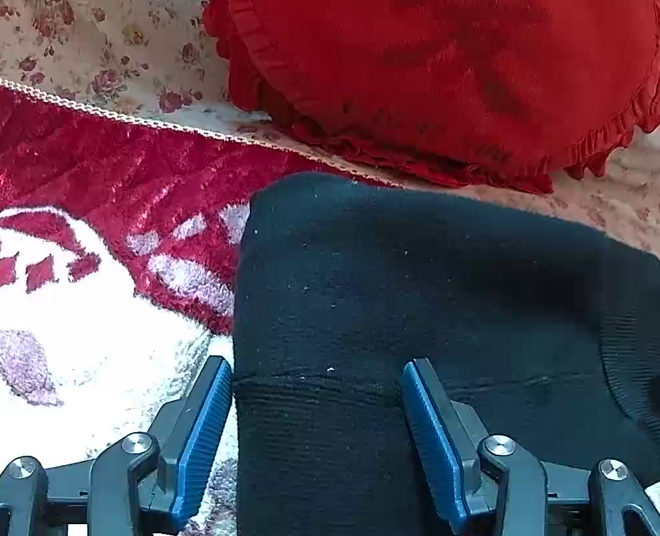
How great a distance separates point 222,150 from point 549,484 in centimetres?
24.6

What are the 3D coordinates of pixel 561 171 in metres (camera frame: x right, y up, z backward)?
(0.242, 0.101, -0.366)

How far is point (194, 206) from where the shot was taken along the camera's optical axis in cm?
21.0

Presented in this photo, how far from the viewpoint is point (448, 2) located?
21.2cm

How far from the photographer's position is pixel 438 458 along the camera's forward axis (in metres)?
0.082

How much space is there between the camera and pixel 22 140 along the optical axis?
22.8cm

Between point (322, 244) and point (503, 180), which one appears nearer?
point (322, 244)

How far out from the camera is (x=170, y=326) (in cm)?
16.4

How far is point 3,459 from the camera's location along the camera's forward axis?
123mm

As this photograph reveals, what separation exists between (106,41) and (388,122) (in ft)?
0.954

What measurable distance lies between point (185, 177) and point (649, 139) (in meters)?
0.462

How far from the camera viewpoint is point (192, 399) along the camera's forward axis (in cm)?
9.2

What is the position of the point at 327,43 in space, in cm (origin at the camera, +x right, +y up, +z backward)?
(0.0, 15.0, -24.2)

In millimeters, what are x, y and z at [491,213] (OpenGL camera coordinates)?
(65, 22, -154)

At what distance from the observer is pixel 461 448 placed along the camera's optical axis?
0.077 meters

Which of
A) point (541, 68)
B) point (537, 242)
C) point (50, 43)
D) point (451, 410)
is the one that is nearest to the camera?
point (451, 410)

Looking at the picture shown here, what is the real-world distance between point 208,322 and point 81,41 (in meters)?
0.353

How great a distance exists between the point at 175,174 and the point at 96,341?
11.6 centimetres

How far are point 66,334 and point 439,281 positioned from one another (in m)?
0.168

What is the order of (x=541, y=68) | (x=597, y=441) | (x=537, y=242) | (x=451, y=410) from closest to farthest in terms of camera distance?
(x=451, y=410) < (x=597, y=441) < (x=537, y=242) < (x=541, y=68)

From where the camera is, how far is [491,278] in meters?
0.145

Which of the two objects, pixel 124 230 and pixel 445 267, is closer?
pixel 445 267

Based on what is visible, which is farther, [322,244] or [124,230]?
[124,230]
